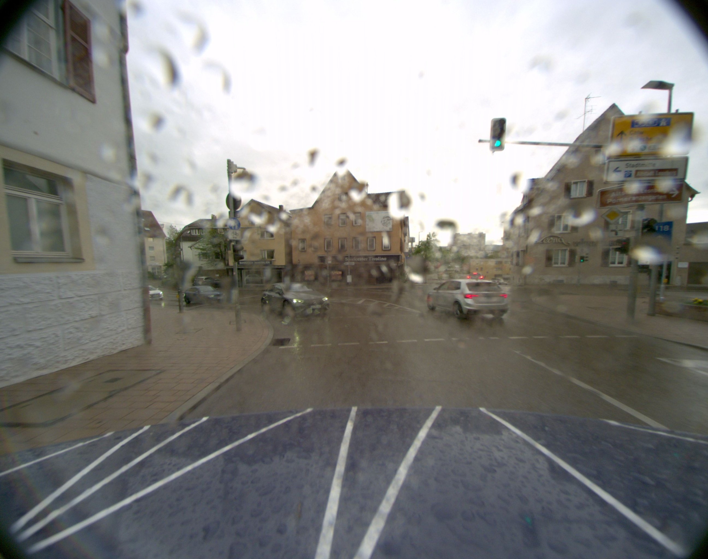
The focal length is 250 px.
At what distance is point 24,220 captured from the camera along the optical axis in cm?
396

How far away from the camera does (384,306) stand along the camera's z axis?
13.8 metres

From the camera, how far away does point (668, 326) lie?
7.98m

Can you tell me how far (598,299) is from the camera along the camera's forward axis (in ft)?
48.2

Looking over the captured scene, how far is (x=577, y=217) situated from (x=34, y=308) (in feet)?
107

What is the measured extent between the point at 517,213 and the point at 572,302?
1800 centimetres

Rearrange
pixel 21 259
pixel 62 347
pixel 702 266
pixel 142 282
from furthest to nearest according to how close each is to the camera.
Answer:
1. pixel 702 266
2. pixel 142 282
3. pixel 62 347
4. pixel 21 259

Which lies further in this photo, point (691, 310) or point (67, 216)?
point (691, 310)

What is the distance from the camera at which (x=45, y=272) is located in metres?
4.03

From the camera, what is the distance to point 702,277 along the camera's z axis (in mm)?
20791

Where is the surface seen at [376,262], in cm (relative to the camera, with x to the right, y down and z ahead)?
(253, -236, 2936)

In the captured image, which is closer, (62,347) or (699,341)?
(62,347)

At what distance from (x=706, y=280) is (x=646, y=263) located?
4.24 metres

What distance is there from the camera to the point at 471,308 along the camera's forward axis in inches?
318

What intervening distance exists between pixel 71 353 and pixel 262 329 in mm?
4541

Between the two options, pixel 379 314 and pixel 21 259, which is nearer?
pixel 21 259

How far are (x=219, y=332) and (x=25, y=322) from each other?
4.67m

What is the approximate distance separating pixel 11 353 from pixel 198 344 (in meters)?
3.11

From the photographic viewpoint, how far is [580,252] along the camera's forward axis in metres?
23.2

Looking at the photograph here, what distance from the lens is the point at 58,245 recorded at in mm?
4439

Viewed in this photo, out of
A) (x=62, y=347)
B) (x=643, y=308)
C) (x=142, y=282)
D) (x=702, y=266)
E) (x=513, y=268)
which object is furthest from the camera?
(x=513, y=268)

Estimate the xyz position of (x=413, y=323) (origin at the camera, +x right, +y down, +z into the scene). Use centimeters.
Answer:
(208, 149, 891)

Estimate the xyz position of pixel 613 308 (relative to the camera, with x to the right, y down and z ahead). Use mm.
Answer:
(12004, 1191, 11543)
